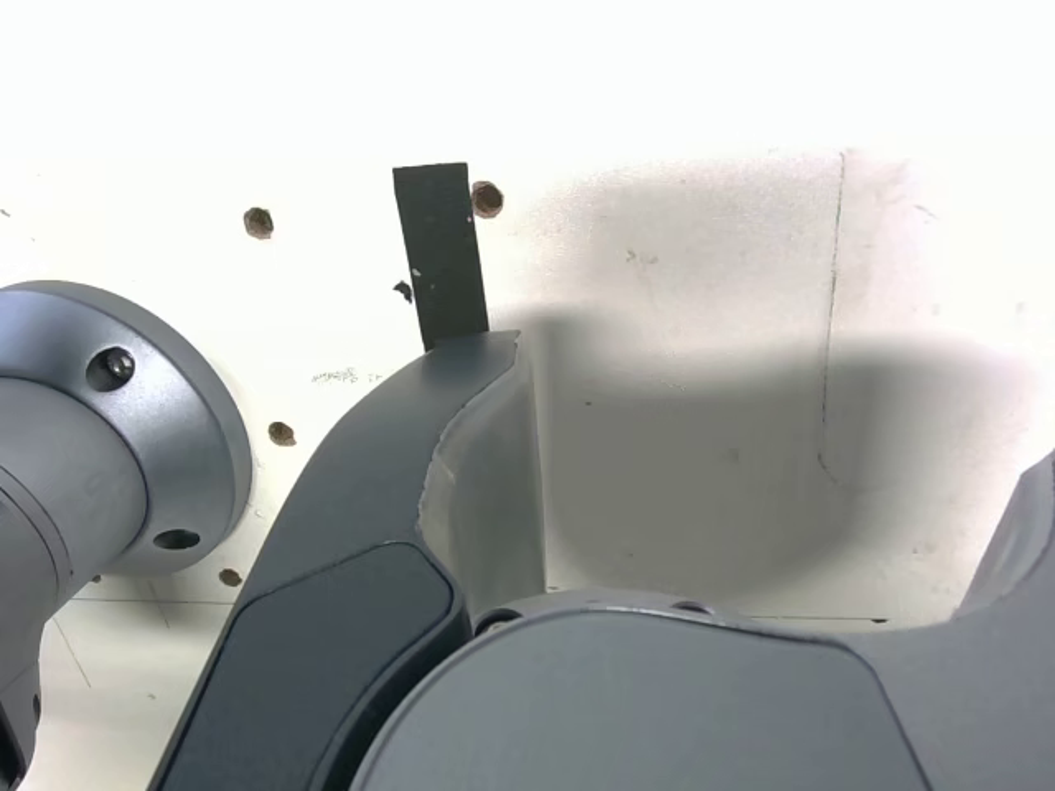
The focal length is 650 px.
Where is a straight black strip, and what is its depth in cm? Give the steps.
Position in the image: (434, 205)
Edge pixels: (409, 259), (476, 250)
Apparent size = √((476 − 409)² + (259 − 250)²) = 68 px
True size ≈ 1.9 cm
Depth = focal length × true size / apparent size = 650 × 1.9 / 68 = 18.2 cm
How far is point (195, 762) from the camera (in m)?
0.058
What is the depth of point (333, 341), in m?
0.189
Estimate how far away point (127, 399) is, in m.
0.188
